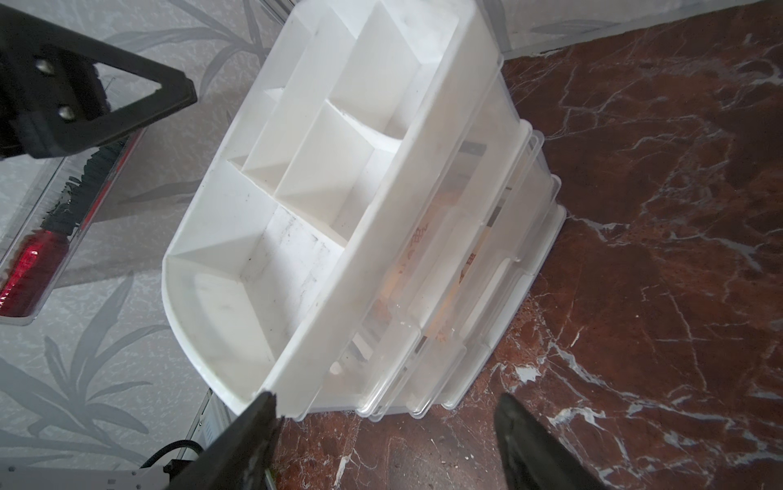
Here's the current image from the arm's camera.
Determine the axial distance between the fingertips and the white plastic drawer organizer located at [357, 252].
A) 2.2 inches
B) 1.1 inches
A) 2.2 inches

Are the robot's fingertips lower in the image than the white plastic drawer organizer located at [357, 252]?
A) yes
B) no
A) yes

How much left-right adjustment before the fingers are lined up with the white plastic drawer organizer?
0.5 inches to the left

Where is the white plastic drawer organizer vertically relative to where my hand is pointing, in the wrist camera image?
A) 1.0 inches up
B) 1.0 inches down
A) 1.0 inches up

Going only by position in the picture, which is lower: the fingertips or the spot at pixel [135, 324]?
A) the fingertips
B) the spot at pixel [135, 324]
A) the fingertips

